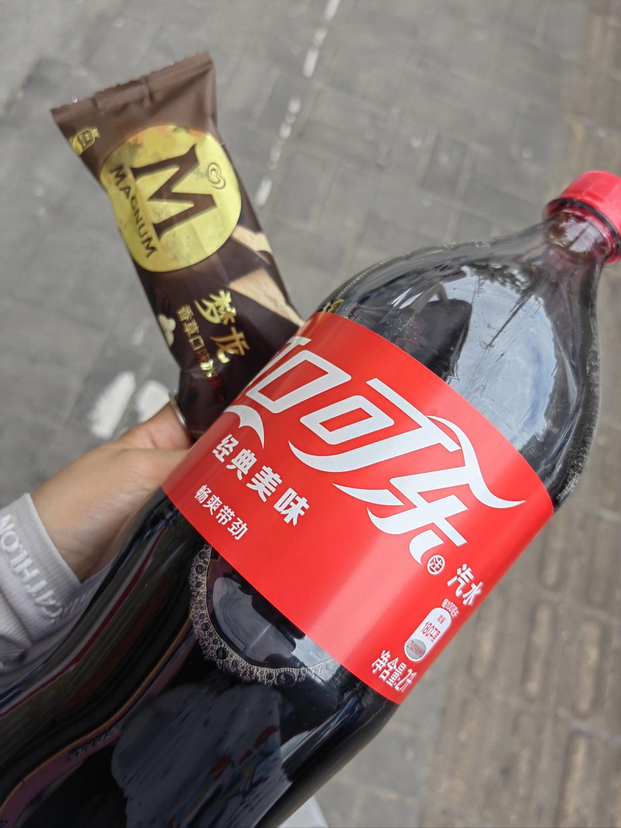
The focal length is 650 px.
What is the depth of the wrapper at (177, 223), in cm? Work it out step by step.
Edges: (115, 85), (244, 387)
True size ~ 14.1 cm
Size in the image = sqrt((244 - 115)**2 + (387 - 85)**2) = 328 px
Depth = focal length * true size / size in the image = 650 * 14.1 / 328 = 27.9 cm
